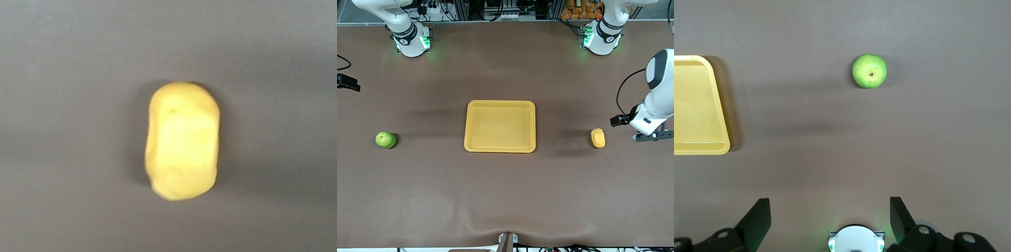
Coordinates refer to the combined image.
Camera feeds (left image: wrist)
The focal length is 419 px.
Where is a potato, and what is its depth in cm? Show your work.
Pixel: (183, 139)
Edge pixels: (177, 199), (188, 82)
Span in pixels = sqrt((188 - 177)**2 + (199 - 82)**2) = 118 px
Actual span ~ 8.3 cm
Depth = focal length * actual span / span in pixels = 419 * 8.3 / 118 = 29.5 cm
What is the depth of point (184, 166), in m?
0.287
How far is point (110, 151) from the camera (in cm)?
34.1
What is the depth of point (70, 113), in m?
0.335
